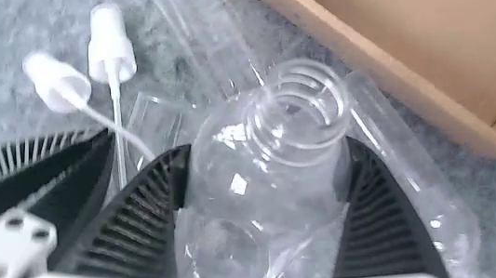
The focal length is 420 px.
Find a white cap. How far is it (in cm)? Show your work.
Position in the image: (110, 45)
Endpoints: (89, 43), (130, 43)
Size in the image = 130 − 89 = 41 px
True size ≈ 2.3 cm
Depth = focal length × true size ÷ size in the image = 420 × 2.3 ÷ 41 = 23.6 cm
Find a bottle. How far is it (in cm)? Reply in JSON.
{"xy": [272, 169], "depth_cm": 12.0}
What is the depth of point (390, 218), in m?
0.099
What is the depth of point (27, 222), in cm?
14.3
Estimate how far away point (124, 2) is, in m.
0.268
